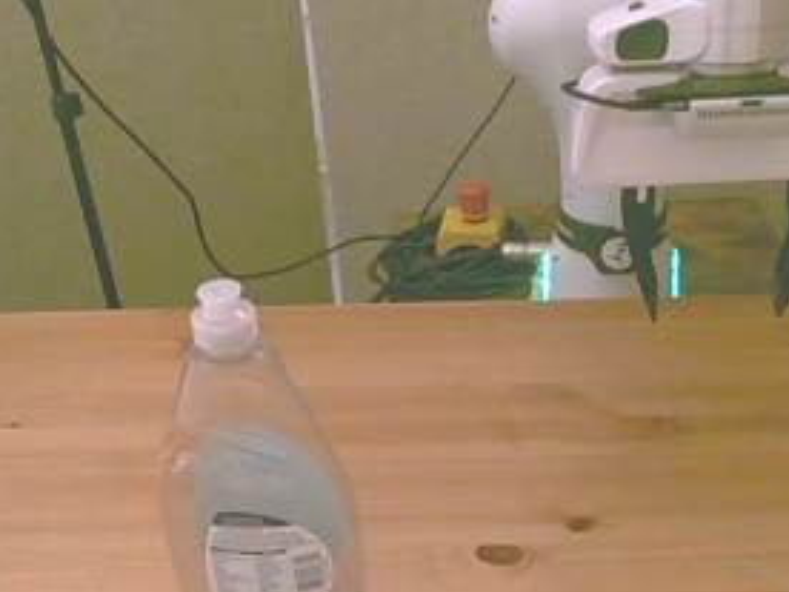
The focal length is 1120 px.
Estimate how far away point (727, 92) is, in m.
0.67
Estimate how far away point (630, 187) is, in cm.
72.0
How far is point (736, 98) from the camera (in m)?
0.69
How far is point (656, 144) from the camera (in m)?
0.70
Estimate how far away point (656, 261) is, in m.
0.74
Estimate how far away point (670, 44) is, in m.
0.66
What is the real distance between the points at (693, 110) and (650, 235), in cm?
8.5
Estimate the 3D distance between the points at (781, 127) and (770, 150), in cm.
1.5
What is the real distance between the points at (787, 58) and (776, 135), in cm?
5.2
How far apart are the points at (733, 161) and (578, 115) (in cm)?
10.3
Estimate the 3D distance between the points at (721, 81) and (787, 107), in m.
0.05
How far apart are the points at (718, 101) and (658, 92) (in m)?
0.04
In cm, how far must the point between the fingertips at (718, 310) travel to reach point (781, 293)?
4.3
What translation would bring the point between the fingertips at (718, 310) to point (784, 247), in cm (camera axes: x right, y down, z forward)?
3.6, -4.0, -2.9
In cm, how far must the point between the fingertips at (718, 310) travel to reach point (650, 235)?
7.8
